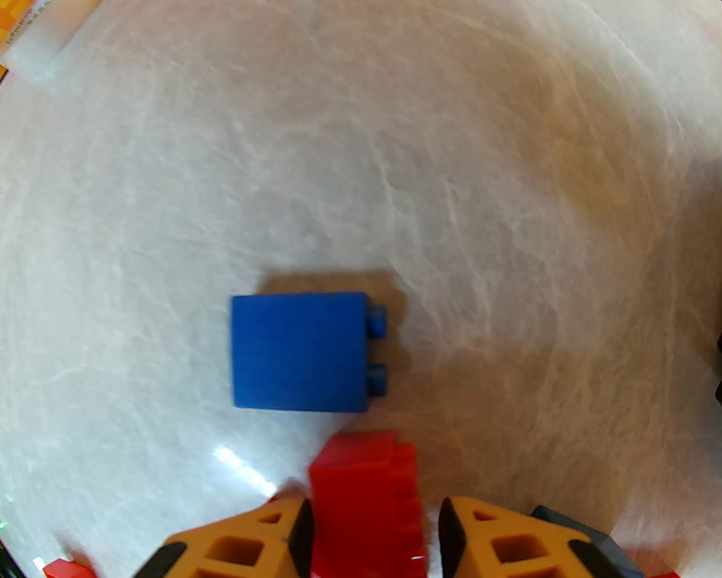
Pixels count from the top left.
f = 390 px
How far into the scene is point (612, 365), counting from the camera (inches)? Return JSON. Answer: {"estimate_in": 4.1}
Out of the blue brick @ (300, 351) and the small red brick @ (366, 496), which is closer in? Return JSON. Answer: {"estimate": "small red brick"}
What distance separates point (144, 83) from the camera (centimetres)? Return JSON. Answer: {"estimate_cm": 13.9}
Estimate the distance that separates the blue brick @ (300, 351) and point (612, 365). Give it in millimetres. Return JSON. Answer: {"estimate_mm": 97}
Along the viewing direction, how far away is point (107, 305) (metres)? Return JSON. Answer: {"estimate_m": 0.128}
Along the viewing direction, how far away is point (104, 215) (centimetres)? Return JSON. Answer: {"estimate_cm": 13.3}
